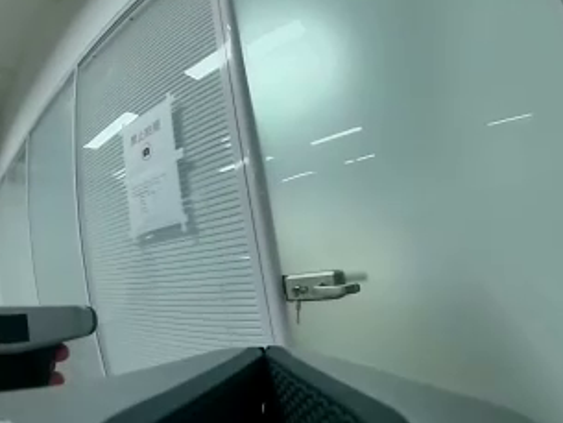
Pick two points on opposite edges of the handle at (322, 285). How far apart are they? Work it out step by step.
Physical size ≈ 21.0 cm
Edges: (283, 290), (361, 281)
Size in pixels = √((361 − 283)² + (290 − 281)²) = 79 px
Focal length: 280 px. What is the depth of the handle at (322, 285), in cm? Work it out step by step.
Distance from the camera = focal length × physical size / size in pixels = 280 × 21.0 / 79 = 74.4 cm
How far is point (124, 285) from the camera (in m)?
1.098
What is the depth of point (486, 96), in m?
0.504
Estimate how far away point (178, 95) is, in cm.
91.7
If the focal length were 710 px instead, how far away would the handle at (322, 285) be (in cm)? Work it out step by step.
Distance from the camera = focal length × physical size / size in pixels = 710 × 21.0 / 79 = 188.7 cm
